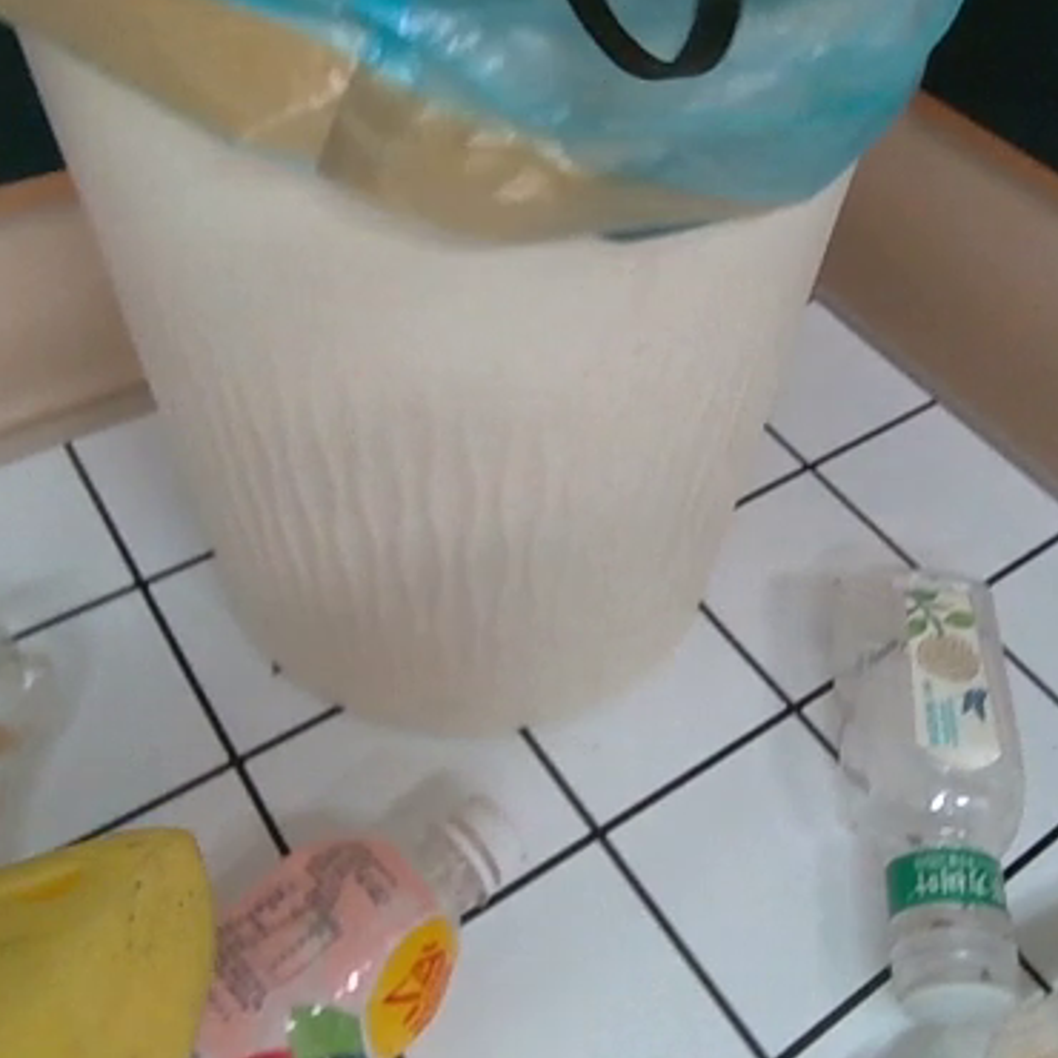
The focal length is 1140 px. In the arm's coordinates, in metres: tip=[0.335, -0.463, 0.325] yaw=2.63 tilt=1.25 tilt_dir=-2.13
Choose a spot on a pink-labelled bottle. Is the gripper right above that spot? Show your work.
Pink-labelled bottle: at (315, 999)
Where the gripper would land: below the image
Gap right in the image ≈ -0.060 m
Gap up in the image ≈ 0.078 m
Image right, in the arm's axes = (cos(yaw), sin(yaw)) = (cos(2.63), sin(2.63)) = (-0.872, 0.490)
Image up, in the arm's axes = (-sin(yaw), cos(yaw)) = (-0.490, -0.872)
Move = gap right · image right + gap up · image up = -0.060 · (-0.872, 0.490) + 0.078 · (-0.490, -0.872) = (0.014, -0.097) m
New position = tip + move = (0.335, -0.463) + (0.014, -0.097) = (0.349, -0.560) m
Length of the move = √(0.014² + (-0.097)²) = 0.098 m
Lined up (within 0.02 m)? 0.098 ≥ 0.02, so no
